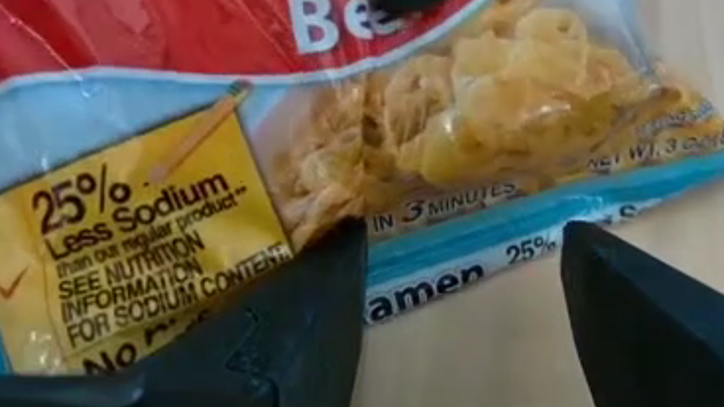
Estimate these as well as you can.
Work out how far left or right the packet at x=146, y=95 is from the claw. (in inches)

left 1.8 in

